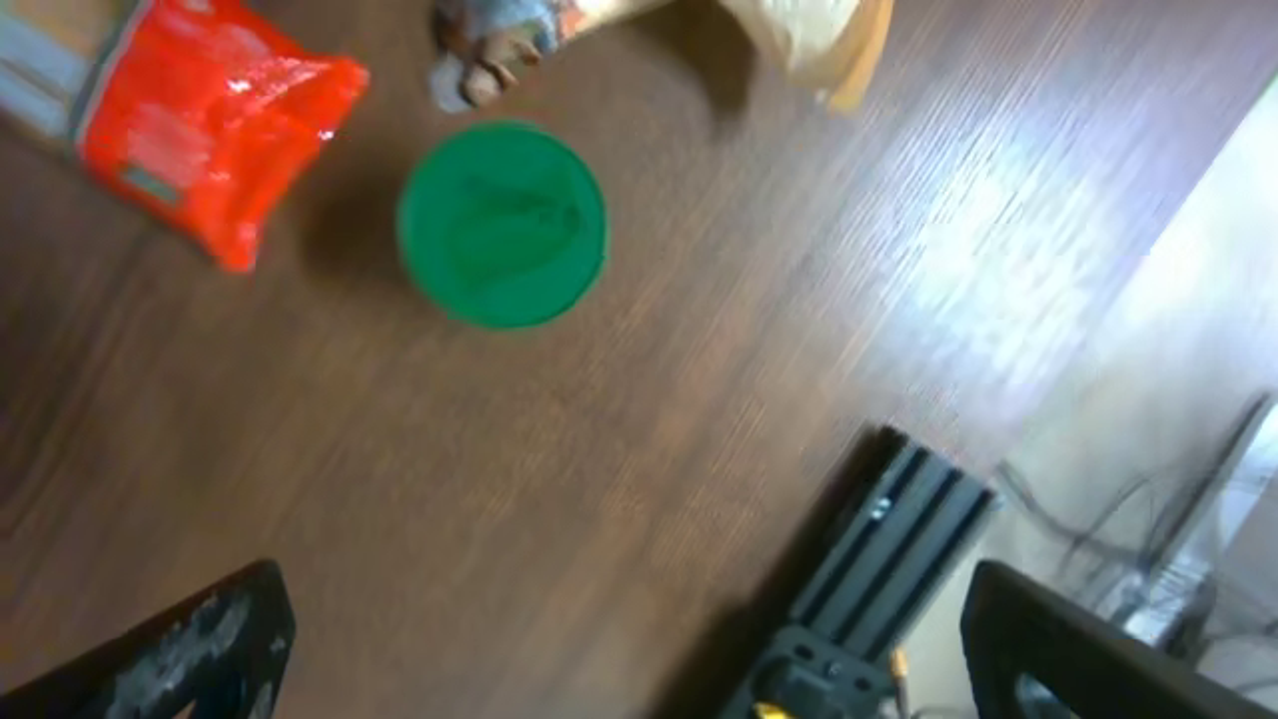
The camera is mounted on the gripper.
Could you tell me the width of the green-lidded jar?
The width of the green-lidded jar is 64 millimeters.
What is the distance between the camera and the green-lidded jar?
In camera coordinates, the green-lidded jar has a depth of 205 millimeters.
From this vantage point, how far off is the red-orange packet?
The red-orange packet sits 243 millimeters from the camera.
